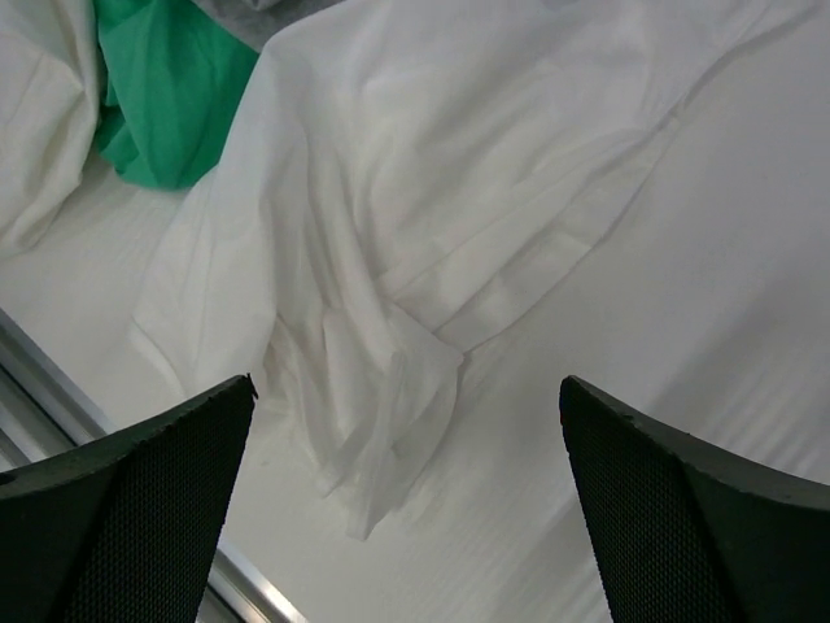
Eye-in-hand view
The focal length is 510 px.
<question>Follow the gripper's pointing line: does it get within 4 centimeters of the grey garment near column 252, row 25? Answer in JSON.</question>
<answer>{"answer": false}</answer>
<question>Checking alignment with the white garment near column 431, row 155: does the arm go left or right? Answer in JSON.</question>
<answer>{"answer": "right"}</answer>
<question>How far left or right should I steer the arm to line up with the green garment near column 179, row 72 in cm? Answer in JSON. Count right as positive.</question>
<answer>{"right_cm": -11.1}</answer>
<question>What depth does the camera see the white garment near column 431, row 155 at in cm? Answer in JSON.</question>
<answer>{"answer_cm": 24.3}</answer>
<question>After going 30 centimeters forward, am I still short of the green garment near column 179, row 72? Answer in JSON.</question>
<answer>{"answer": false}</answer>
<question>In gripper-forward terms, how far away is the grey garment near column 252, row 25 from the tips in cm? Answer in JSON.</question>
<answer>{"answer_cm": 17.5}</answer>
